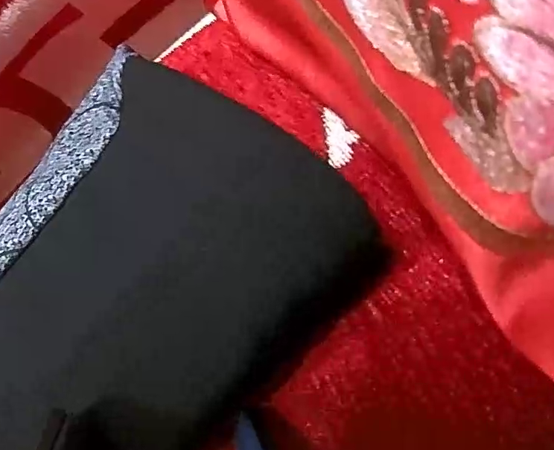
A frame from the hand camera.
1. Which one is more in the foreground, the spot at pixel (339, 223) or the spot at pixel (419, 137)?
The spot at pixel (419, 137)
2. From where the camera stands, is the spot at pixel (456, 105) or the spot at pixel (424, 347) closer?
The spot at pixel (456, 105)
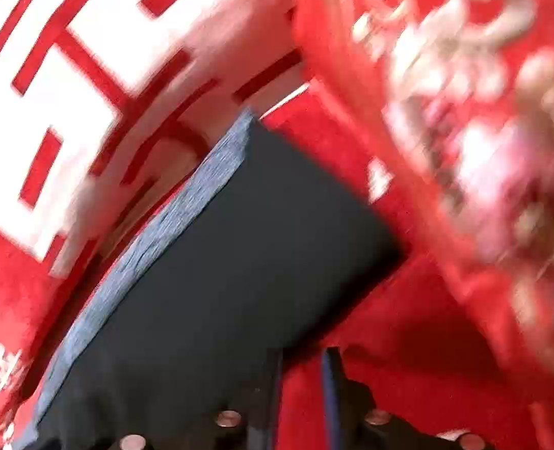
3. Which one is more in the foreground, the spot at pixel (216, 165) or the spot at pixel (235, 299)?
The spot at pixel (235, 299)
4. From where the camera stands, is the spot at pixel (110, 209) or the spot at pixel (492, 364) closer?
The spot at pixel (492, 364)
